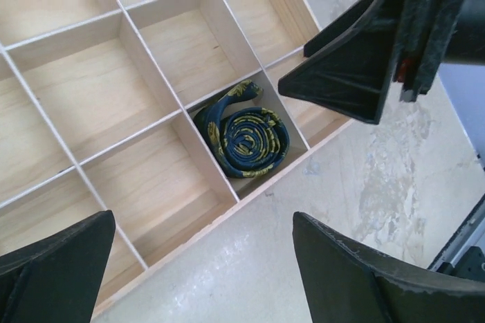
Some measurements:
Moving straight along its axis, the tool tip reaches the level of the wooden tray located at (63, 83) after 0.18 metres.
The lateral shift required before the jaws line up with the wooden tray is 0.15 metres left.
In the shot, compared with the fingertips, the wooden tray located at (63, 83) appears higher.
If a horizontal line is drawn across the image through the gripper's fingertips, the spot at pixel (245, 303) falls below it.
